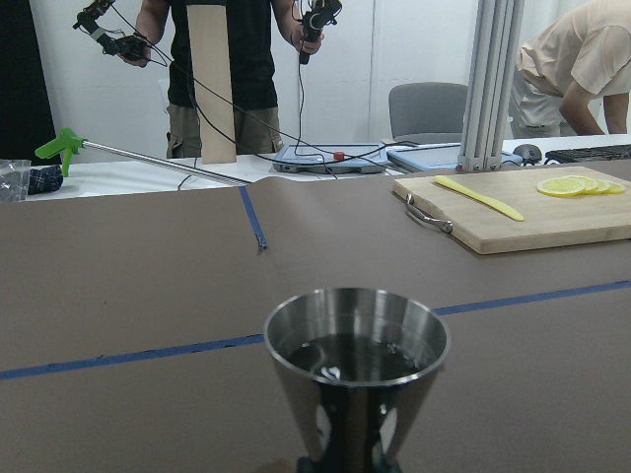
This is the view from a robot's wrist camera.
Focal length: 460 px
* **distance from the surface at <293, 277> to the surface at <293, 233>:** 11 cm.
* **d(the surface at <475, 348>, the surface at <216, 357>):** 18 cm.
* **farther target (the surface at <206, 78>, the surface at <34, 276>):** The surface at <206, 78>.
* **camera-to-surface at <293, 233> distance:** 53 cm.
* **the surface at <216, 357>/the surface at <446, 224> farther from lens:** The surface at <446, 224>.
